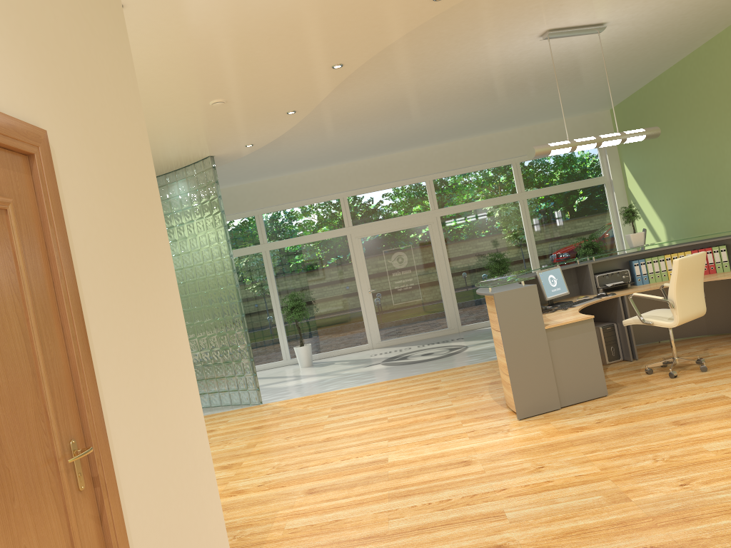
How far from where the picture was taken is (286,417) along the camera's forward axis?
7.24 m

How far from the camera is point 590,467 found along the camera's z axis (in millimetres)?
3919

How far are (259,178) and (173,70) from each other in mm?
6500

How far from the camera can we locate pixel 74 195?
87.5 inches

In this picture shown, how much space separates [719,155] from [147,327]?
815cm

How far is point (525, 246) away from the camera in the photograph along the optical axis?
38.8ft

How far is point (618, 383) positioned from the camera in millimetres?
5820

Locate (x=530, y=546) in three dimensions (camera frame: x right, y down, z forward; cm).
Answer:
(80, 132, 306)

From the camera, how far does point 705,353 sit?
249 inches

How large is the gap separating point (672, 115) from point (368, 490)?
7.77 meters

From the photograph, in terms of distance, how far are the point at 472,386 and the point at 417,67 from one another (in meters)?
3.50

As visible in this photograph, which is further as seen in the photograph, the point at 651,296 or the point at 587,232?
the point at 587,232

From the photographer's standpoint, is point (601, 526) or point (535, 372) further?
point (535, 372)

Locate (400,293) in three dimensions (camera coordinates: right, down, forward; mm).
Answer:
(651, 369, 11906)

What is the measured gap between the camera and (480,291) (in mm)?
5804

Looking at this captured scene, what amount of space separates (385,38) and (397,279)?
6931mm

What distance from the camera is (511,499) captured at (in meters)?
3.67

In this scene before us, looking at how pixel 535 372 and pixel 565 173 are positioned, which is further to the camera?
pixel 565 173

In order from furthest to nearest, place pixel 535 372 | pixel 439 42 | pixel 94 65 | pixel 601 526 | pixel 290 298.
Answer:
pixel 290 298, pixel 439 42, pixel 535 372, pixel 601 526, pixel 94 65

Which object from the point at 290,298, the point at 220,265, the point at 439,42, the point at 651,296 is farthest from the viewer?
the point at 290,298

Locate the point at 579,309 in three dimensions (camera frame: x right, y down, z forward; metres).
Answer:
(2.05, 0.34, 6.07)

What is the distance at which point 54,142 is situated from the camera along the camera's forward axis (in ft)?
7.07

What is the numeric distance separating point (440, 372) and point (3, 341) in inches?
270
